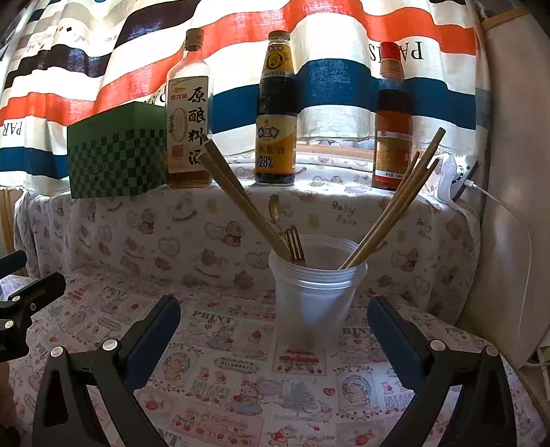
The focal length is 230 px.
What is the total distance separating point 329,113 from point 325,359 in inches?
10.94

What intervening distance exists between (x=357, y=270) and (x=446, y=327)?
0.688 ft

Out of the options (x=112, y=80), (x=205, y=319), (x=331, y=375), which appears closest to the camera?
(x=331, y=375)

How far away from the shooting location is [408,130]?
274 millimetres

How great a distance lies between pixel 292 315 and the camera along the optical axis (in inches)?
7.94

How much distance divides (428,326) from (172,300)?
312 mm

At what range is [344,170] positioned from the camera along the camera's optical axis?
376 millimetres

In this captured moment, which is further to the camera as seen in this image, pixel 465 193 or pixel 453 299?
pixel 453 299

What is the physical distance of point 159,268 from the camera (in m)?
0.317

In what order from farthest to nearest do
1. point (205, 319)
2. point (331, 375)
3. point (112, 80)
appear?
point (112, 80)
point (205, 319)
point (331, 375)

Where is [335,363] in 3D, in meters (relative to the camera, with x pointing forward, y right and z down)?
(0.190, 0.062, 0.142)

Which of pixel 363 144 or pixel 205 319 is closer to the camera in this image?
pixel 205 319

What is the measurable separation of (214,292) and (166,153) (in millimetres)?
212

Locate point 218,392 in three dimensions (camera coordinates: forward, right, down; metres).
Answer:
(0.152, -0.050, 0.149)

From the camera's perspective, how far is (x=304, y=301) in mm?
188

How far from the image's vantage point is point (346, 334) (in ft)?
0.761

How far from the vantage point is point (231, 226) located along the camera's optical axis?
11.46 inches

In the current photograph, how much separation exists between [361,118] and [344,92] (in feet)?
0.139

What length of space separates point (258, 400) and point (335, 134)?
11.55 inches

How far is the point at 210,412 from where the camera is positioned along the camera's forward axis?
0.130 metres

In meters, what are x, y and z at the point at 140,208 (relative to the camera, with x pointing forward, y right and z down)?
(0.288, -0.198, -0.024)

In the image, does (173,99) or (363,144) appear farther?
(363,144)

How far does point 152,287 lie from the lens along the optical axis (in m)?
0.304
